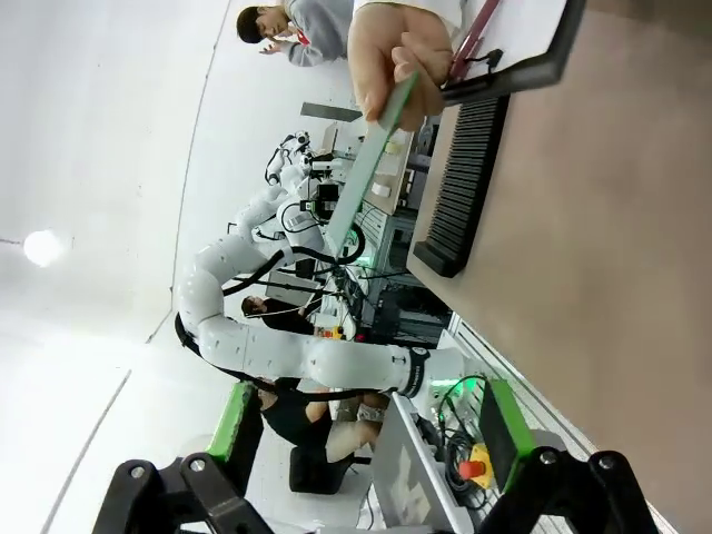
What depth does the camera see the spot at (71, 27) at? Around 3.47 m.
How far is the spot at (71, 316) from me, looking through this camera? Around 4.16 m.
Which is nearer to the camera, would you say: the spot at (651, 299) or the spot at (468, 226)? The spot at (651, 299).
Along the viewing direction, how far away is the spot at (60, 432)? Around 2.51 m.
Tell me how far into the scene the spot at (39, 343) sits, measured from the camera. Around 3.42 m.
How far into the scene is the spot at (497, 249), counting from the camera? Around 0.66 m.
